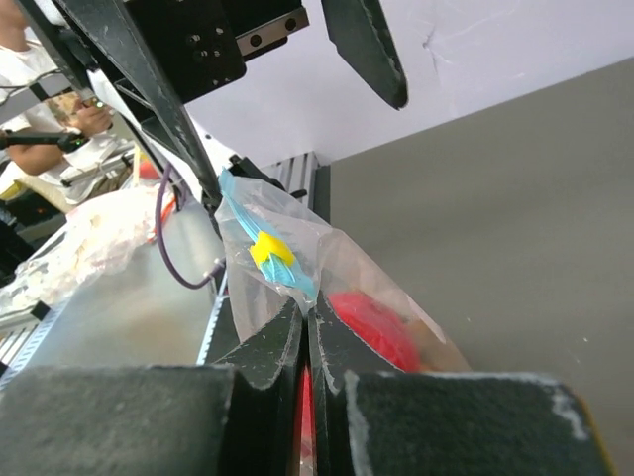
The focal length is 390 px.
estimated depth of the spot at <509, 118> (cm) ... 59.2
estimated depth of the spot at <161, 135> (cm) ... 18.1
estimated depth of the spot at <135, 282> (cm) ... 66.7
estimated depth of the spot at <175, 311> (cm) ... 55.7
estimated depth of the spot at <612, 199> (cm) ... 40.2
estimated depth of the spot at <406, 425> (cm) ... 3.1
